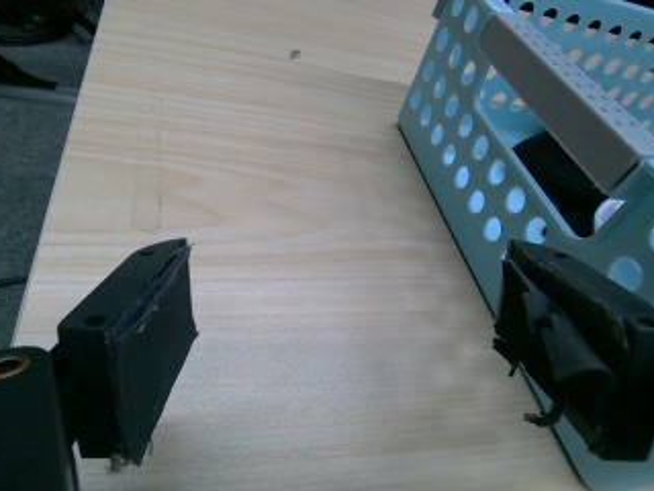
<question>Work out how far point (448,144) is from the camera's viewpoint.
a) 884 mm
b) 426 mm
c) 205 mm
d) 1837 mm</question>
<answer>c)</answer>
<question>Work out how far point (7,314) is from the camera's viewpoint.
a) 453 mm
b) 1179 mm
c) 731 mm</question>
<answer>c)</answer>
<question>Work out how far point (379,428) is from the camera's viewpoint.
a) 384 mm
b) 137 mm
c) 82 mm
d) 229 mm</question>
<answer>b)</answer>
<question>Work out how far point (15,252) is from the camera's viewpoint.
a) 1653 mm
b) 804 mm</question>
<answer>b)</answer>
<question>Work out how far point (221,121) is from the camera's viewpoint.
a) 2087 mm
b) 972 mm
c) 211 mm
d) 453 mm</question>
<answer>c)</answer>
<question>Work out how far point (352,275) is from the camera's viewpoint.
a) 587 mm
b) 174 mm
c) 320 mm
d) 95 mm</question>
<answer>b)</answer>
